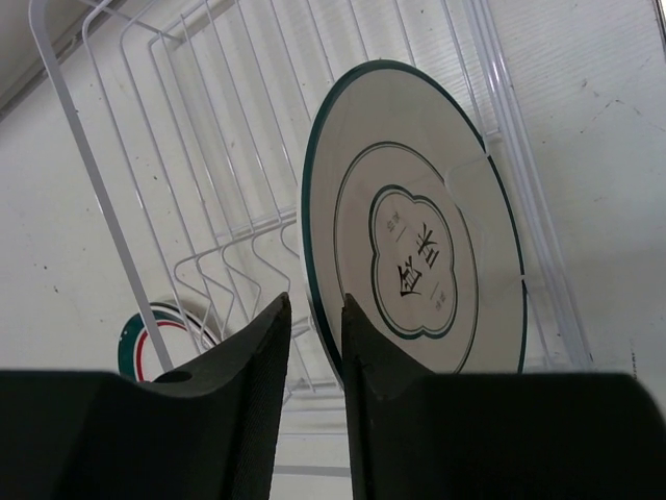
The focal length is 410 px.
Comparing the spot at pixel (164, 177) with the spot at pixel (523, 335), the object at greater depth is the spot at pixel (164, 177).
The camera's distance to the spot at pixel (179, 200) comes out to 44.5 cm.
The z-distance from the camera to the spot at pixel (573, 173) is 26.8 cm.
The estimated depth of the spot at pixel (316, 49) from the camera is 32.9 cm.
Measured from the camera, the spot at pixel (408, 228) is 20.3 cm away.
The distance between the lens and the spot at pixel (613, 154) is 25.5 cm.
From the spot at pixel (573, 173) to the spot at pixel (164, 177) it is 38.8 cm.
